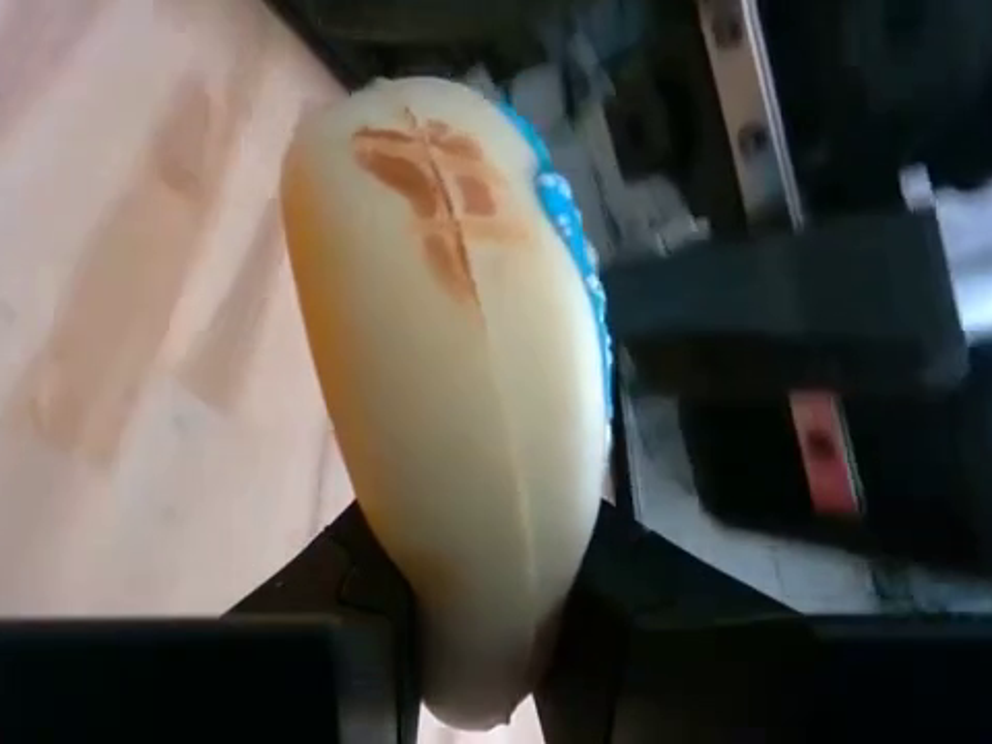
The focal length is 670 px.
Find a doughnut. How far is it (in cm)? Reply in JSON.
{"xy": [459, 350], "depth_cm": 6.6}
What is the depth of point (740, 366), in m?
0.11
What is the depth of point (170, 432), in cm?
27.0
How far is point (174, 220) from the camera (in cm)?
30.6
